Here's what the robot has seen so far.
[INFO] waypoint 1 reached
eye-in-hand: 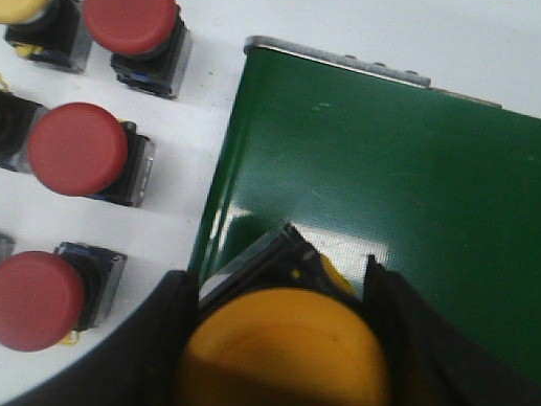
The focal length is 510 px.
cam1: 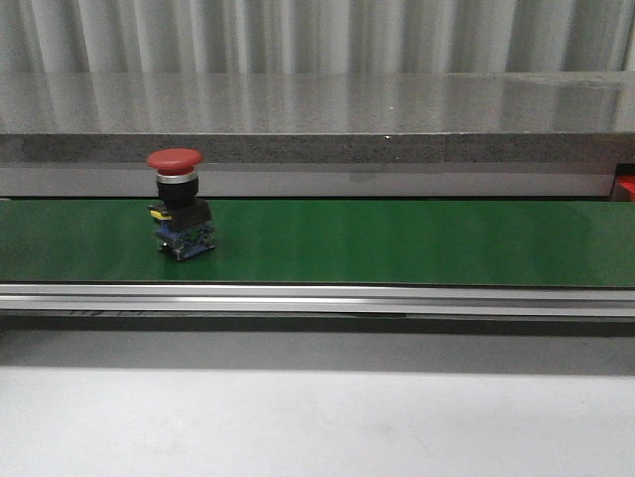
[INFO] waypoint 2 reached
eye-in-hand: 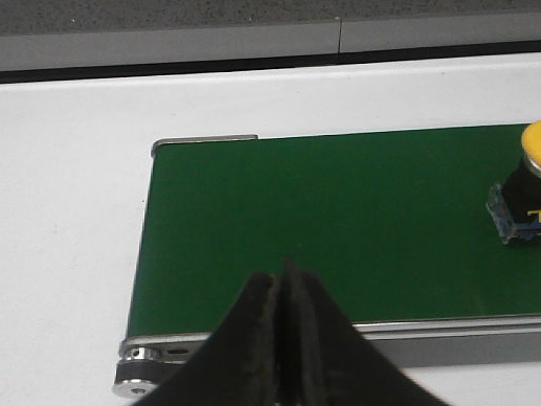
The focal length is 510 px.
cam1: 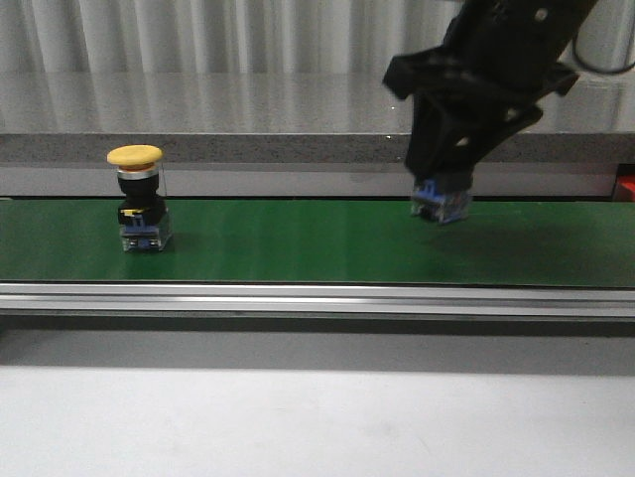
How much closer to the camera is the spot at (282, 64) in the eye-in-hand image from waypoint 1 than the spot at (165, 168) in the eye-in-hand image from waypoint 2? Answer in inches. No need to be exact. 6
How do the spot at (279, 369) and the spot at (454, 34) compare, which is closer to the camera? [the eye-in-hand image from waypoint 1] spot at (279, 369)
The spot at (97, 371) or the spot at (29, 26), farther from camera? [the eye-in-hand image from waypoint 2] spot at (29, 26)
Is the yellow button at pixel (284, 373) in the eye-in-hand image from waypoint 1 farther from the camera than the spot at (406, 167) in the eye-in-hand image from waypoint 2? no
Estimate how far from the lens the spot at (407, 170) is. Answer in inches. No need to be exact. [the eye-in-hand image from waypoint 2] 14
